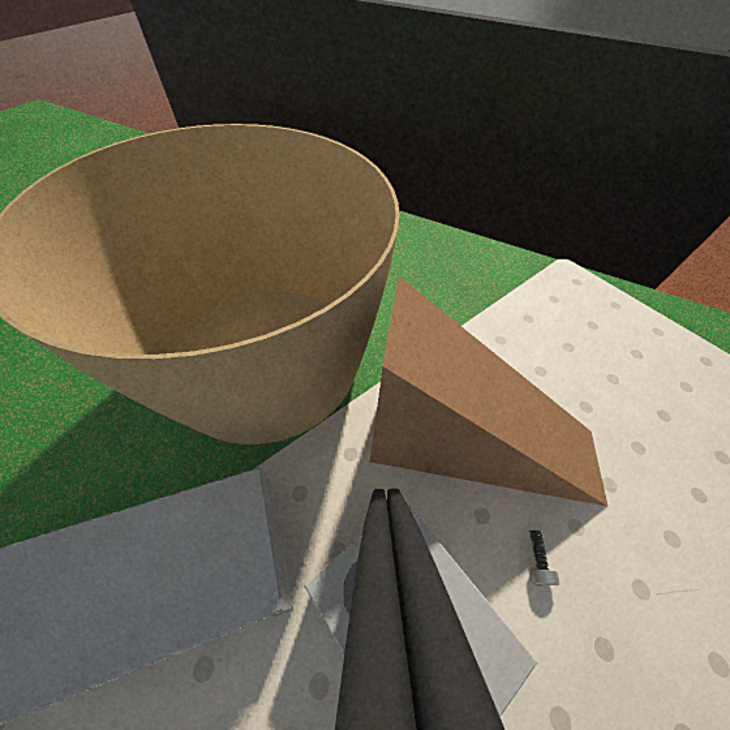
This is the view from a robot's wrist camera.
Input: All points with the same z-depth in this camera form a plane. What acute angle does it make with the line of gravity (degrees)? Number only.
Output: 56
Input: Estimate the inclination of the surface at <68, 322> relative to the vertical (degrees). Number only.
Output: 8
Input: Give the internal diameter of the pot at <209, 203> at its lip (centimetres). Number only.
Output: 15
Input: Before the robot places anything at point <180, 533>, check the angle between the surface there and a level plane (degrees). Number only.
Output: 0
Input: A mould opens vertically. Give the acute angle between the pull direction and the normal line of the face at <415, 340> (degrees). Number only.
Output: 37
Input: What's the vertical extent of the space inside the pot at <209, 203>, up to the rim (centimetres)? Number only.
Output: 11
